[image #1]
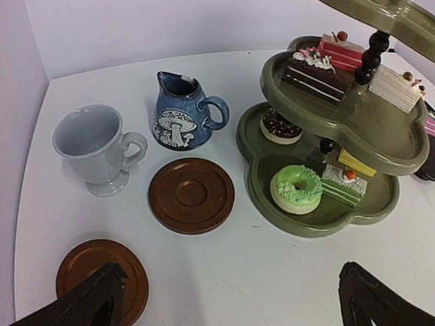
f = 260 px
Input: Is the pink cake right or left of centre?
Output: right
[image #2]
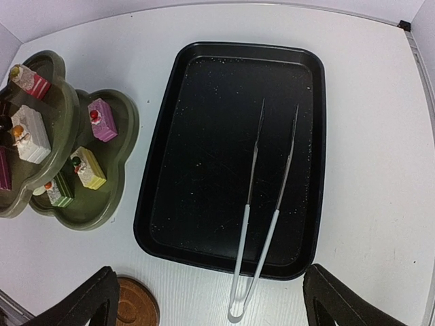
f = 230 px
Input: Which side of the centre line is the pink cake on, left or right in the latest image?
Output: left
